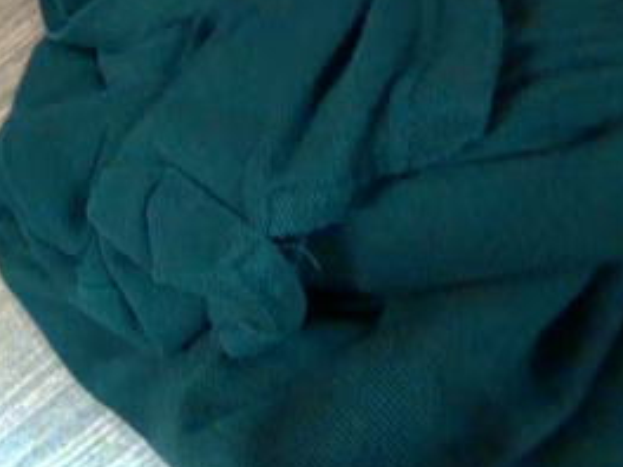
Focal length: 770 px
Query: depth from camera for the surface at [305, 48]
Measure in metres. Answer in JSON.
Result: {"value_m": 0.155}
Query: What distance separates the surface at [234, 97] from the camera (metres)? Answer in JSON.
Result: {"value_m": 0.154}
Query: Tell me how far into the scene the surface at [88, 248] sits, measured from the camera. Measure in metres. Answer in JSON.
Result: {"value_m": 0.190}
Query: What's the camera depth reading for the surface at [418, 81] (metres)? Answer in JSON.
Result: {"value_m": 0.151}
